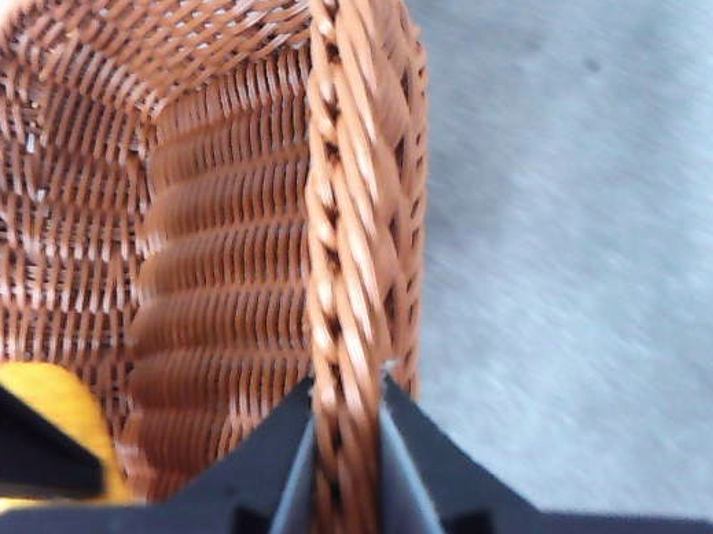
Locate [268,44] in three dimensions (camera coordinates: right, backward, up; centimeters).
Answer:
(-3.3, -23.7, 8.5)

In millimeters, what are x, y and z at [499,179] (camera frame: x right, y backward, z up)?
(56, -243, 35)

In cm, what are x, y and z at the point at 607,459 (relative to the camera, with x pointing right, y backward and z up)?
(8.6, -21.3, -6.6)

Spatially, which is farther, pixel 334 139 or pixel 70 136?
pixel 70 136

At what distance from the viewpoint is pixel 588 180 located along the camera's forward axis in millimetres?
229

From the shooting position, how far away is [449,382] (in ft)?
0.788

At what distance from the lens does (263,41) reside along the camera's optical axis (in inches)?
9.34

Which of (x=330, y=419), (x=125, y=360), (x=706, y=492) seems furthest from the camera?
(x=125, y=360)

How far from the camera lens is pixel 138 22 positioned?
0.235 metres

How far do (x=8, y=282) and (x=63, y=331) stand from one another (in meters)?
0.027

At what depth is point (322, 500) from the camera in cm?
10.5

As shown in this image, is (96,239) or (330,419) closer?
(330,419)

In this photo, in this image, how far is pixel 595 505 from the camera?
212 millimetres

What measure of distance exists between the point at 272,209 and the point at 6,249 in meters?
0.105

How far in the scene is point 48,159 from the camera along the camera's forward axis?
0.250 meters

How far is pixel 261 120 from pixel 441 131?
0.244 feet

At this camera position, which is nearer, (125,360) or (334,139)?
(334,139)

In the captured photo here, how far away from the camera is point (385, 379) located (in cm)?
12.5

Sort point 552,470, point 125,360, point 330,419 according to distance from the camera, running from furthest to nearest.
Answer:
point 125,360, point 552,470, point 330,419

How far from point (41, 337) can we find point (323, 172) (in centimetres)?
16.6

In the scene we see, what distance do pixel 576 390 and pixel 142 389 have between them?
0.523 ft

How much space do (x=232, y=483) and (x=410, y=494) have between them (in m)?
0.026

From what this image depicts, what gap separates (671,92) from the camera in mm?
221
